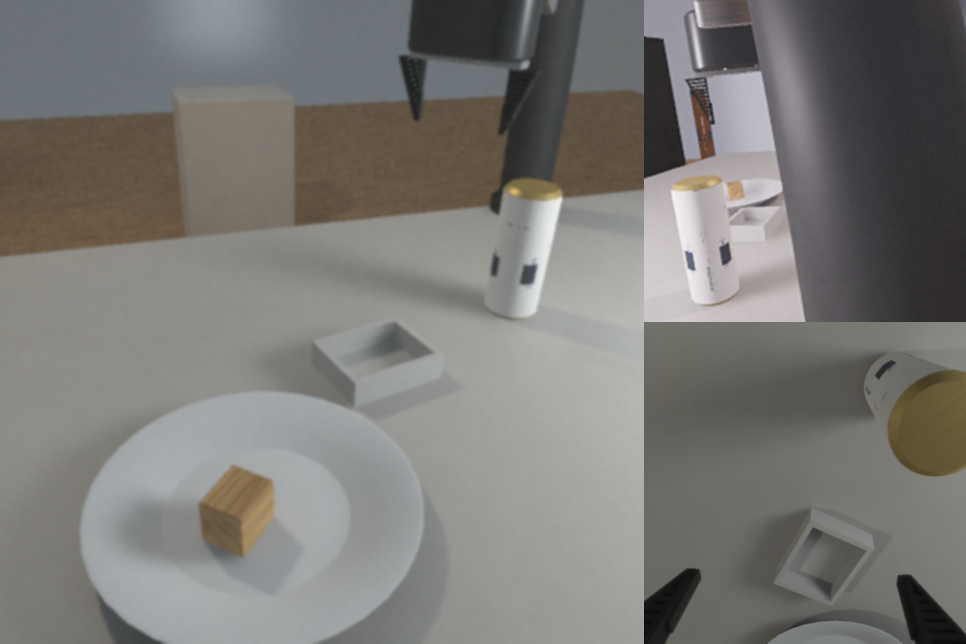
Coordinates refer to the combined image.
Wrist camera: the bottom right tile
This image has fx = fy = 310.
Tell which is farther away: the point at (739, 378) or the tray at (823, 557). tray at (823, 557)
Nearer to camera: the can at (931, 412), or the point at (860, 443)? can at (931, 412)
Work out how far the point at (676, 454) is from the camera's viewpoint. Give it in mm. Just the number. 310
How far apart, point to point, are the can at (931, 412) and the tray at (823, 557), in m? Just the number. 0.24
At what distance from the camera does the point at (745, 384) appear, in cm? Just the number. 28
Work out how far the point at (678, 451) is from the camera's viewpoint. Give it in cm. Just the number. 31
